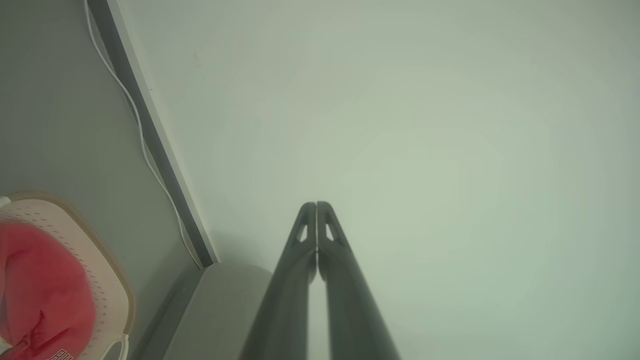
the surface at (108, 286) depth (from camera) ... 0.40 m
depth to the surface at (524, 348) ... 1.12 m
viewer distance to the surface at (277, 167) ... 0.70 m
sensor-to-surface at (544, 285) distance ... 0.87 m
